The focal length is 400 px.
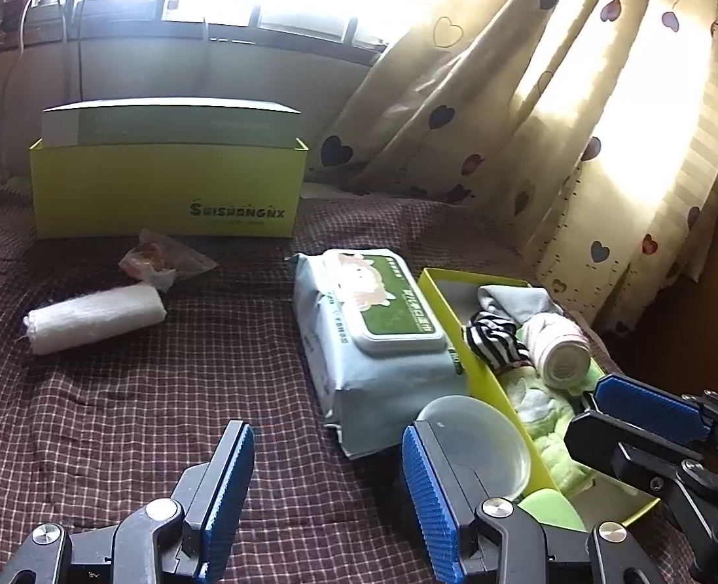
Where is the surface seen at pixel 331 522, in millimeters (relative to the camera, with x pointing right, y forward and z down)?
(-13, 192, 124)

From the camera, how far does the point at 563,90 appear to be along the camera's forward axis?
581 mm

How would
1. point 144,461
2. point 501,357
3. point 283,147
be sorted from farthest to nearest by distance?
point 283,147
point 501,357
point 144,461

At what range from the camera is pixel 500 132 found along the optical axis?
596mm

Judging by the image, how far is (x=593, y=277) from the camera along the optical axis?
823 mm

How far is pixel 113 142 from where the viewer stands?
290 millimetres

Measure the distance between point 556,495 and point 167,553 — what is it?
0.19 meters

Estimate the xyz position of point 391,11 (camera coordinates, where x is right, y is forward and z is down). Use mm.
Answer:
(60, 510, -434)

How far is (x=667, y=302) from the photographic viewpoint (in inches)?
32.66

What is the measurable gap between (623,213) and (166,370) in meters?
0.90

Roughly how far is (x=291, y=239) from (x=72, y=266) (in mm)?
219

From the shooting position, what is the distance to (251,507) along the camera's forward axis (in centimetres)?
18.6

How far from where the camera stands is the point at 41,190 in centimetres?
28.1

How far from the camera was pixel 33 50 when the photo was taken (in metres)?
0.35

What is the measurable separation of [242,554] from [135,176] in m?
0.32

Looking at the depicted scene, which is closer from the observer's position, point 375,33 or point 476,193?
point 375,33

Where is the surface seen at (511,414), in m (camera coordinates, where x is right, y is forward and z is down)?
(0.108, 0.257, 0.082)

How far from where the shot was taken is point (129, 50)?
16.42 inches

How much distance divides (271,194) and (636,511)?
435 mm

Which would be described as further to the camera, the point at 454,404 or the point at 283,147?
the point at 283,147

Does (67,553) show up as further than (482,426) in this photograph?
No

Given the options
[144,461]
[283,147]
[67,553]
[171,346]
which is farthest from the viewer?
[283,147]

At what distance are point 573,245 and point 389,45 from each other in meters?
0.59
